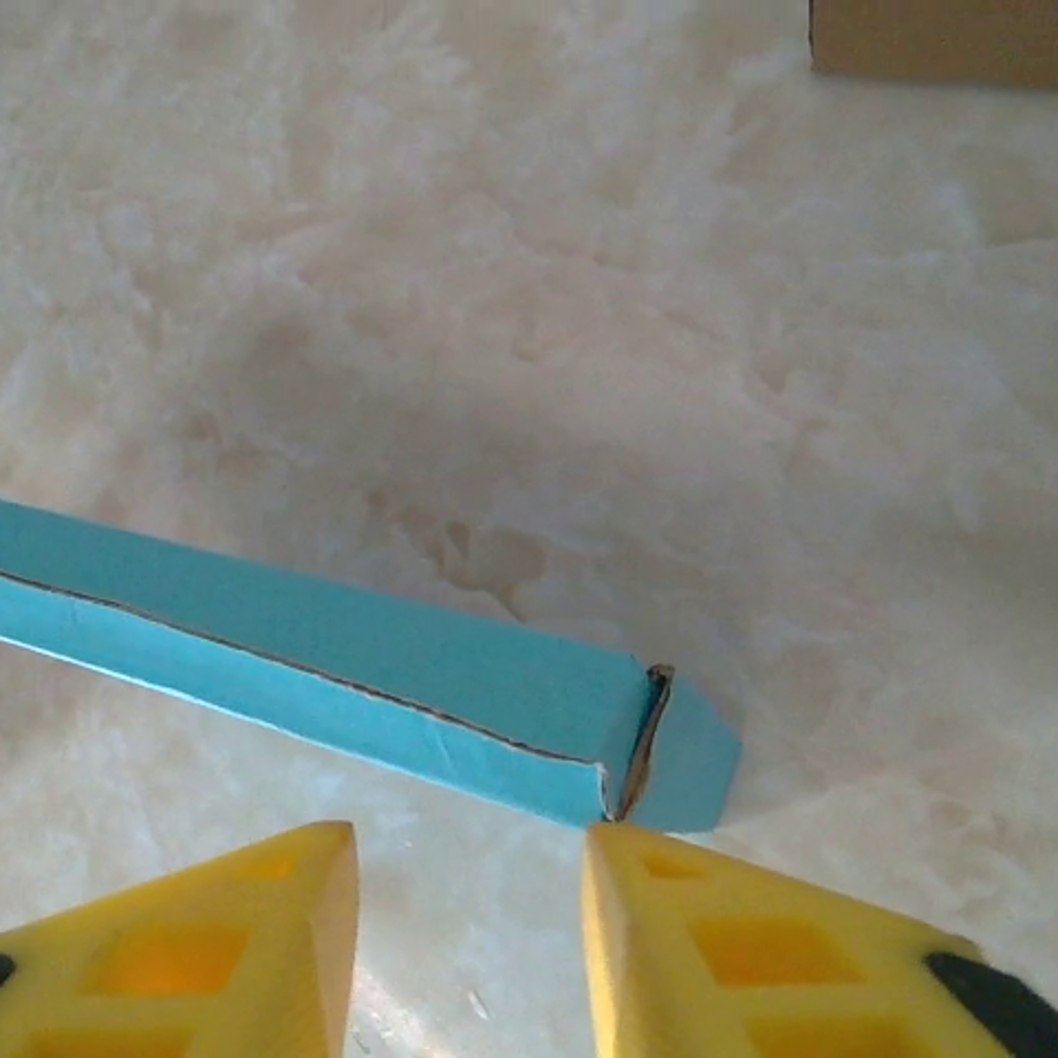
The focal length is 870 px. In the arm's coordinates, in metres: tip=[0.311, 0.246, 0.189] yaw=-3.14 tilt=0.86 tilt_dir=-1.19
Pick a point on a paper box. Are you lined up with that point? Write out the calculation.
Paper box: at (560, 728)
Spot straight below the gripper: (707, 844)
Gap right in the image ≈ -0.003 m
Gap up in the image ≈ 0.020 m
Image right, in the arm's axes = (cos(yaw), sin(yaw)) = (cos(-3.14), sin(-3.14)) = (-1.000, -0.002)
Image up, in the arm's axes = (-sin(yaw), cos(yaw)) = (0.002, -1.000)
Move = gap right * image right + gap up * image up = -0.003 * (-1.000, -0.002) + 0.020 * (0.002, -1.000) = (0.003, -0.020) m
Goal = tip + move = (0.311, 0.246) + (0.003, -0.020) = (0.314, 0.226) m
Length of the move = sqrt(0.003^2 + (-0.020)^2) = 0.02022 m
Lined up (within 0.02 m)? 0.02022 >= 0.02, so no
